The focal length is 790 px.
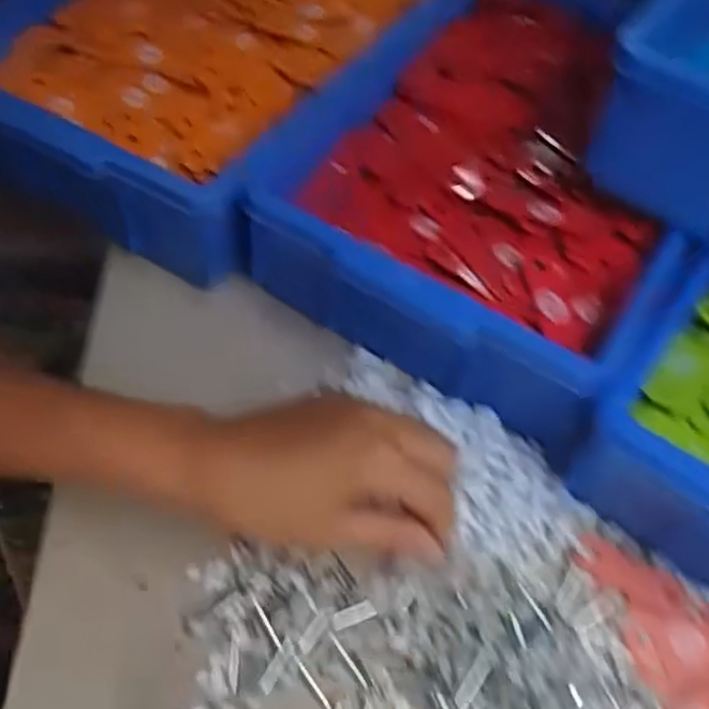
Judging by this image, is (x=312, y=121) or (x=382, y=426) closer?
(x=382, y=426)

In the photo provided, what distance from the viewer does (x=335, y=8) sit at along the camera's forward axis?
2.002 ft

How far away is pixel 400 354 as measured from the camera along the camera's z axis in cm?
51.3

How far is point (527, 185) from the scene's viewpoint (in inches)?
20.79

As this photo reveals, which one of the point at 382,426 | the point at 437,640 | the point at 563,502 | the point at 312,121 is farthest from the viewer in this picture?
the point at 312,121

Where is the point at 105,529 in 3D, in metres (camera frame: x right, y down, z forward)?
(-0.135, 0.095, 0.419)

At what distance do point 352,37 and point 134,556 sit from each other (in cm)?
41.4

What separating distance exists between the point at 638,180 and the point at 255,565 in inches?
12.64

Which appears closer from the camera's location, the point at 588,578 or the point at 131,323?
the point at 588,578

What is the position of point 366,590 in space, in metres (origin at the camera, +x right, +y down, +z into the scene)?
(0.006, 0.129, 0.425)

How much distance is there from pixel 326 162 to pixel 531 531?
273 millimetres

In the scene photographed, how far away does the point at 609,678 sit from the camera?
0.407 metres

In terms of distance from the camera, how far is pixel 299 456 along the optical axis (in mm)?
365

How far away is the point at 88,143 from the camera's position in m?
0.471

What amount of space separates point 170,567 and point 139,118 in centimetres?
31.1

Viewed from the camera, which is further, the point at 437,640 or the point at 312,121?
the point at 312,121

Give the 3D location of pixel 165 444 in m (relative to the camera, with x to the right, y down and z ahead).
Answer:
(-0.090, 0.043, 0.369)

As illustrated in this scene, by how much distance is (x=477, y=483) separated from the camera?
18.08 inches

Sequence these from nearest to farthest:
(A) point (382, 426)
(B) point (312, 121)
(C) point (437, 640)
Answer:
(A) point (382, 426) → (C) point (437, 640) → (B) point (312, 121)

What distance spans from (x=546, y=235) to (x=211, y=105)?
24.0 cm

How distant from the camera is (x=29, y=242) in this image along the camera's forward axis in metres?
1.011

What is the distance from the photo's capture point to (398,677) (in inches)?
15.83

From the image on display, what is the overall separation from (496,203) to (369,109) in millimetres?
115
